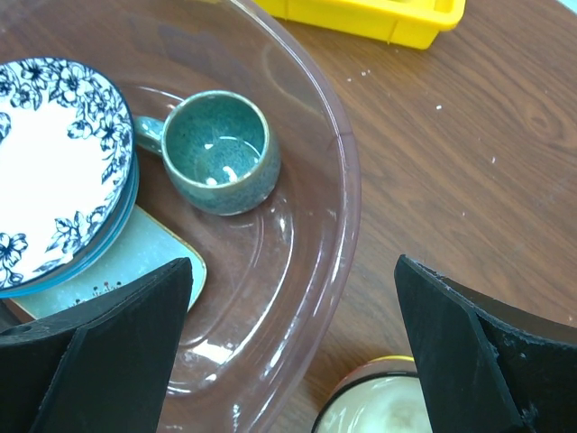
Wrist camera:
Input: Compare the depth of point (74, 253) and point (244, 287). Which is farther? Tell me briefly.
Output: Out of point (74, 253) and point (244, 287), the one further from the camera is point (244, 287).
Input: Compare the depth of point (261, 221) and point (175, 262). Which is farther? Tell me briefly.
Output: Out of point (261, 221) and point (175, 262), the one further from the camera is point (261, 221).
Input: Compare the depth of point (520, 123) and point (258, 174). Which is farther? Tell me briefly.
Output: Out of point (520, 123) and point (258, 174), the one further from the camera is point (520, 123).
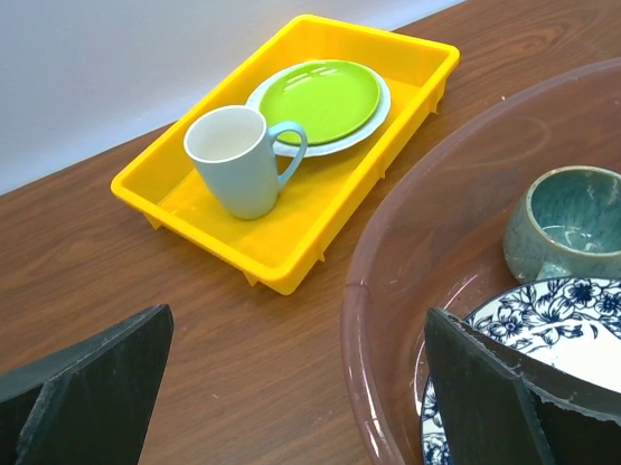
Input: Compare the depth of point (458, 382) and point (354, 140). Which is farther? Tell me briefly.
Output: Out of point (458, 382) and point (354, 140), the one further from the camera is point (354, 140).
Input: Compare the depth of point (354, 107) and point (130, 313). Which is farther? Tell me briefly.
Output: Out of point (354, 107) and point (130, 313), the one further from the camera is point (354, 107).
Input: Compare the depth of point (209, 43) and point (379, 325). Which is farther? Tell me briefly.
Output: Out of point (209, 43) and point (379, 325), the one further from the camera is point (209, 43).
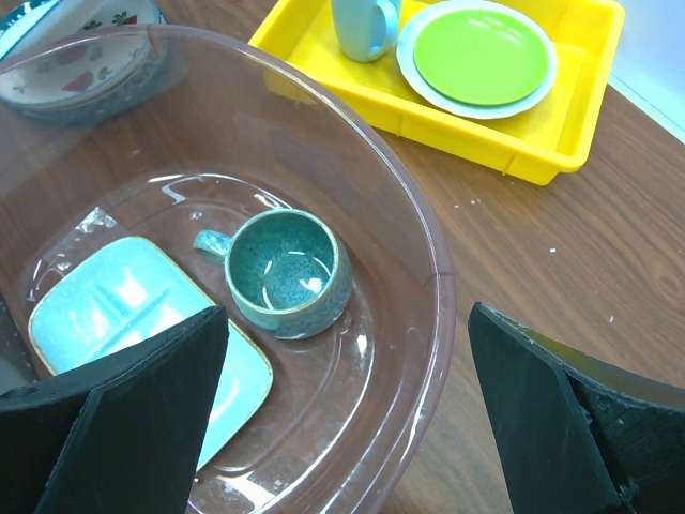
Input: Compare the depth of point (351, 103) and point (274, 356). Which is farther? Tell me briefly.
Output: Out of point (351, 103) and point (274, 356), the one further from the camera is point (351, 103).
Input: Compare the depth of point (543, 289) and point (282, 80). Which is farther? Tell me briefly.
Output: Out of point (543, 289) and point (282, 80), the one further from the camera is point (543, 289).
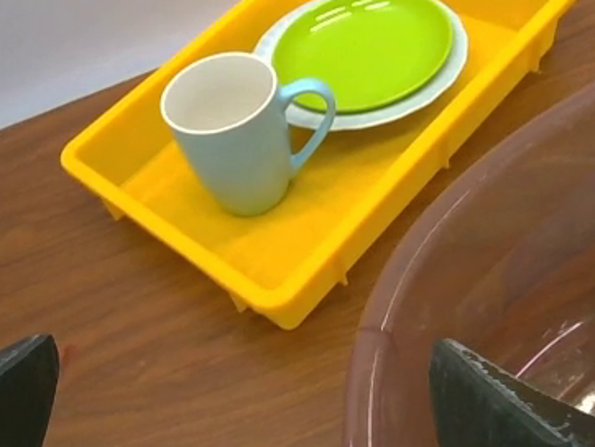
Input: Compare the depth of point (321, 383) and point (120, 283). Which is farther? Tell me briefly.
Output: Out of point (321, 383) and point (120, 283), the one further from the camera is point (120, 283).
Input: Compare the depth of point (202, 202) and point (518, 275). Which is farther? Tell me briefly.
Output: Out of point (202, 202) and point (518, 275), the one further from the camera is point (202, 202).
